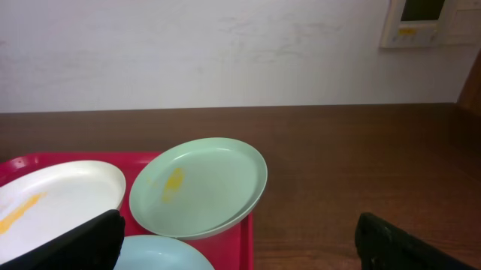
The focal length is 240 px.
How far must the fingertips go to be at the white plate @ [57, 197]? No need to be exact.

From the end effector fingertips to the white plate @ [57, 197] it is 14 inches.

How much reach is still needed along the approach axis to get level with the green plate @ [198, 187]? No need to be exact.

In the gripper's forward direction, the gap from the tips to the green plate @ [198, 187] measures 8 inches.

Should the jaws be shifted right to match up with the green plate @ [198, 187]?

no

